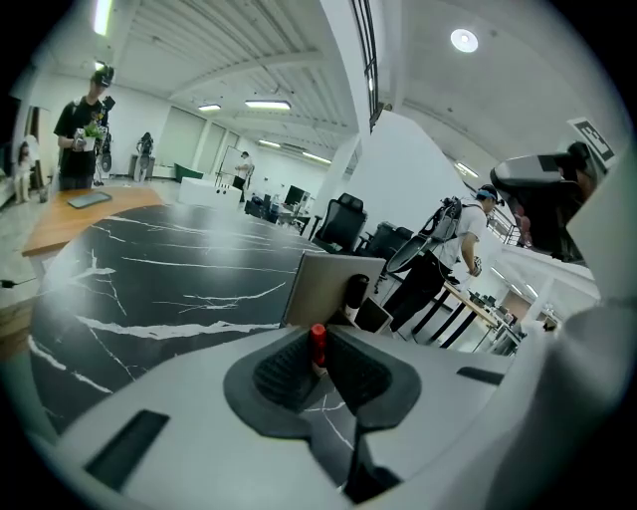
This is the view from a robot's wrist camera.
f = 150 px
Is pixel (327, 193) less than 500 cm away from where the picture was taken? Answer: yes
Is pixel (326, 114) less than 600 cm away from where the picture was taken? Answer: yes
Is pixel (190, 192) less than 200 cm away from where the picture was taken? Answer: no
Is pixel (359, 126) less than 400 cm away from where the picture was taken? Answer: yes
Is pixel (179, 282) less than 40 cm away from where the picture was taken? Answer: yes
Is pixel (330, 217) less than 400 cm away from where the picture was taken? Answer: yes
